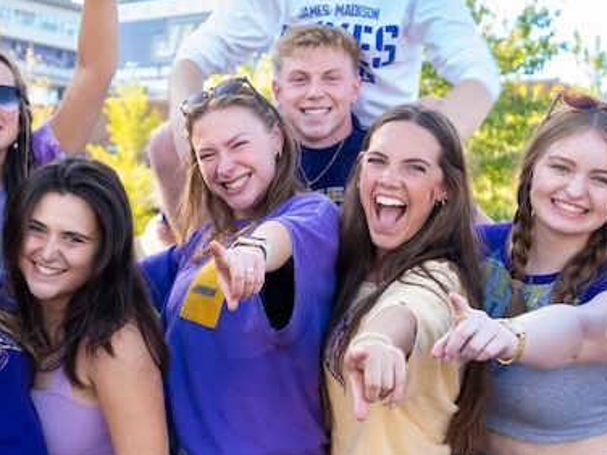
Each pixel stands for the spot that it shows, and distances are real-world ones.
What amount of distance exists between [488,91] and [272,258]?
5.33ft

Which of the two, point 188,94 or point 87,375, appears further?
point 188,94

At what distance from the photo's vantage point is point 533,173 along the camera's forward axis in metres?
3.63

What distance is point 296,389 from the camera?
3.25 metres

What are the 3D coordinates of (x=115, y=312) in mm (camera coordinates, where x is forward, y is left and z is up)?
(3145, 538, -245)

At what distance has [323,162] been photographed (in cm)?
425

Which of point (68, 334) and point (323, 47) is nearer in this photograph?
point (68, 334)

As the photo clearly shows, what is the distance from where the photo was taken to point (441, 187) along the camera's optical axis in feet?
11.5

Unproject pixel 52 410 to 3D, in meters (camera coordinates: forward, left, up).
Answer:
(3.16, 0.73, -0.53)

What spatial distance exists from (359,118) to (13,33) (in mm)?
74332

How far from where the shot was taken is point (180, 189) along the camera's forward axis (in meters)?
4.39

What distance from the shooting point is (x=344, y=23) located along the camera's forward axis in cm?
451

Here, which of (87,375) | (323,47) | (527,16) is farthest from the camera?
(527,16)

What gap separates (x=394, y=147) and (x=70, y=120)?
148 centimetres

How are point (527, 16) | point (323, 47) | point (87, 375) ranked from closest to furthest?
point (87, 375) < point (323, 47) < point (527, 16)

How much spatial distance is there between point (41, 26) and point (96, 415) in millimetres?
77670

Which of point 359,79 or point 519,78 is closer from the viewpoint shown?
point 359,79

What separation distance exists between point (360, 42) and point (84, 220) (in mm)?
1739

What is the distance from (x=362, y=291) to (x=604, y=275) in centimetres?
72

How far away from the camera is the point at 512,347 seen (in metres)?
2.96

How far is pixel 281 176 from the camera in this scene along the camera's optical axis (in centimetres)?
365

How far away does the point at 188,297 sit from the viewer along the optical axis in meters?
3.22

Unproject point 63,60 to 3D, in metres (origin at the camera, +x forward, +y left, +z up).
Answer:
(76.27, 16.89, 11.82)
